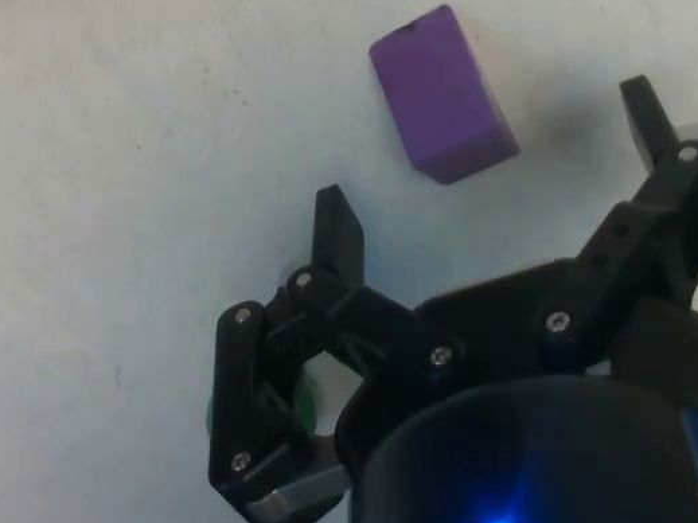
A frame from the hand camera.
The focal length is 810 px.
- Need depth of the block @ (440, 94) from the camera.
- 24.5 cm
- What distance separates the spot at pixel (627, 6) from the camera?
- 24.9 cm
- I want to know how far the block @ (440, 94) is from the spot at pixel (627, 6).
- 6.3 cm
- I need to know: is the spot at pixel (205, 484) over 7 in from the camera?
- yep
